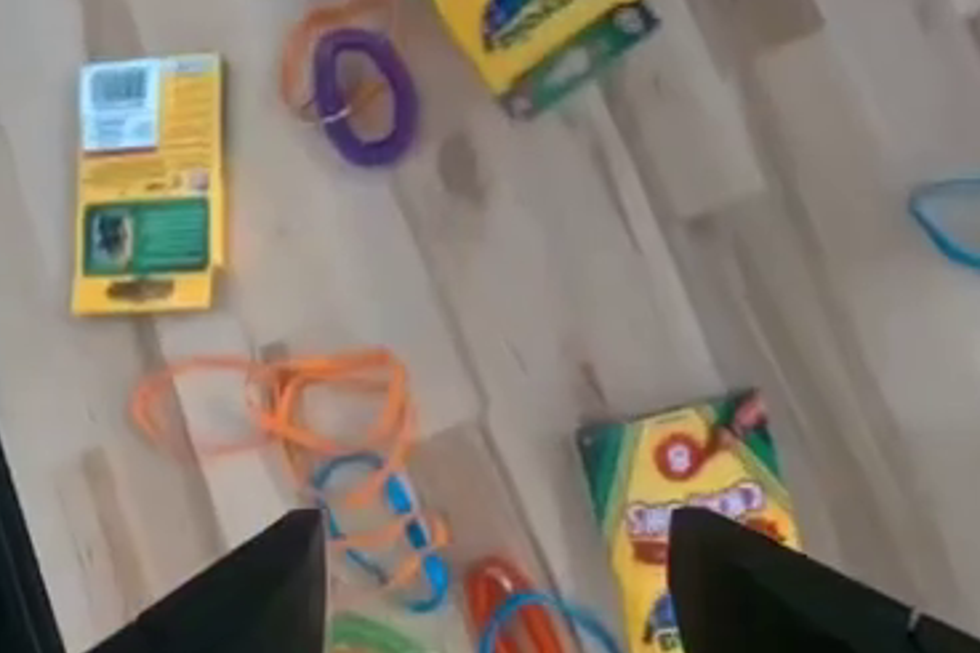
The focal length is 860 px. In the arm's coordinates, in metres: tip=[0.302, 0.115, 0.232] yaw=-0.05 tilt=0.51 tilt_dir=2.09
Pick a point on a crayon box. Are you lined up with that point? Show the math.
Crayon box: pixel (672, 459)
Where the gripper would land: (632, 472)
Offset right in the image ~ 0.015 m
Offset up in the image ~ 0.005 m
Image right, in the arm's axes = (cos(yaw), sin(yaw)) = (cos(-0.05), sin(-0.05)) = (0.999, -0.050)
Image up, in the arm's axes = (-sin(yaw), cos(yaw)) = (0.050, 0.999)
Move = offset right * image right + offset up * image up = 0.015 * (0.999, -0.050) + 0.005 * (0.050, 0.999) = (0.015, 0.004) m
New position = tip + move = (0.302, 0.115) + (0.015, 0.004) = (0.317, 0.119) m
Length of the move = sqrt(0.015**2 + 0.004**2) = 0.016 m
Lined up (within 0.02 m)? 0.016 < 0.02, so yes
